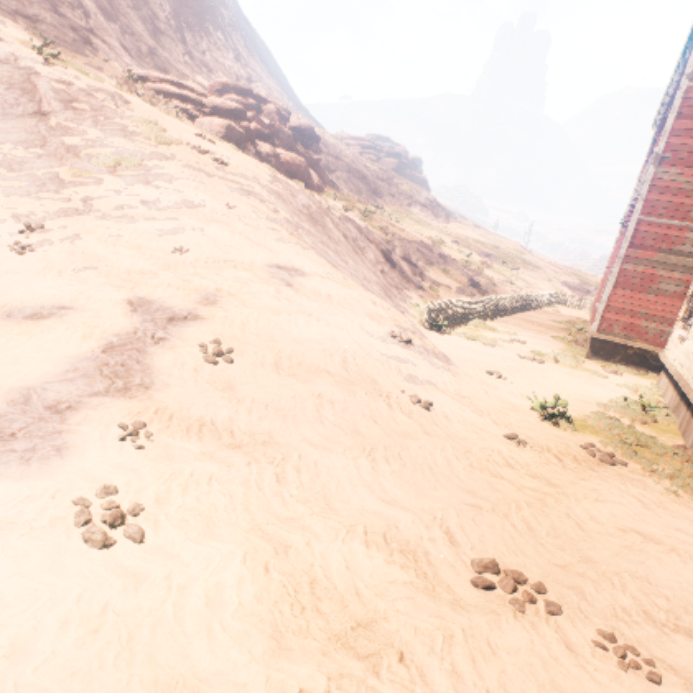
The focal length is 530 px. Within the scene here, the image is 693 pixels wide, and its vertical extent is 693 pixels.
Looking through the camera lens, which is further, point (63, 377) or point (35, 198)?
point (35, 198)

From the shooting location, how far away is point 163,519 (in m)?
4.82

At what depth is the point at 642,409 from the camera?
14033 mm

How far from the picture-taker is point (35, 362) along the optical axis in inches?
281

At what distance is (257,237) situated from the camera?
1402cm

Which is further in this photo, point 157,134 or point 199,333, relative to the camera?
point 157,134

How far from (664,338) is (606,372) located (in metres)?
2.48

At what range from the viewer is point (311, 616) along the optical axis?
412 centimetres

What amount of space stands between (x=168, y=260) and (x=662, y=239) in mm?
16151

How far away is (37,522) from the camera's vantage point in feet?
14.3

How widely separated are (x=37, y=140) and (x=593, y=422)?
16.9 metres

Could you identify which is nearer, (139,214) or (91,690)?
(91,690)

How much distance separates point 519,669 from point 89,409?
17.9 feet

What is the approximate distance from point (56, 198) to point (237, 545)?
1207 centimetres

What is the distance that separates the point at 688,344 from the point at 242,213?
1240 centimetres

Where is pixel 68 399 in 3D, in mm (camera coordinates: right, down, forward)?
(-3609, 684, 6424)

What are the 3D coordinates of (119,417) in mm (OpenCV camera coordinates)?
(-2890, 900, 6340)

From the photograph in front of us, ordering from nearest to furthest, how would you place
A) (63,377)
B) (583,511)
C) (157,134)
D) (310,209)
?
(63,377) < (583,511) < (157,134) < (310,209)

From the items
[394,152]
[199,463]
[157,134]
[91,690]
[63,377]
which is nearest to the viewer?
[91,690]

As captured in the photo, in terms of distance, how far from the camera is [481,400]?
11583 millimetres

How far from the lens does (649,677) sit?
179 inches

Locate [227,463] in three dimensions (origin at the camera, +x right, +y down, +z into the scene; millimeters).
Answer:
(-1411, 1381, 5979)

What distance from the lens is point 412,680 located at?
3761 mm
